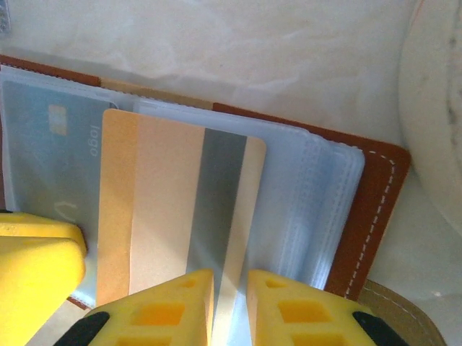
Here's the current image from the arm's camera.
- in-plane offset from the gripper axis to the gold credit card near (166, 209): left 0.022 m, up 0.022 m
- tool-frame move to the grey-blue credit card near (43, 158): left 0.075 m, up 0.030 m, forward 0.035 m
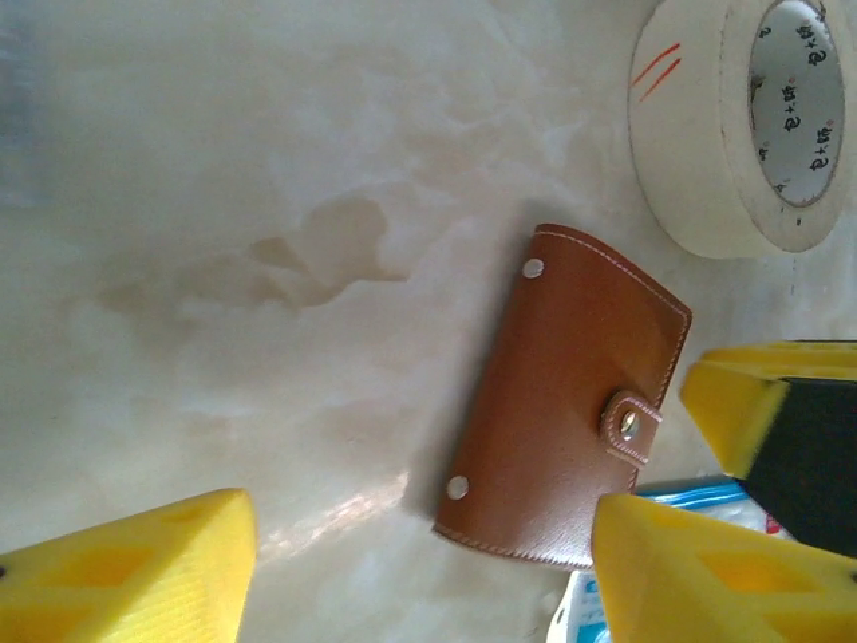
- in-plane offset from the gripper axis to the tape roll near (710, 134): right 0.100 m, up 0.052 m
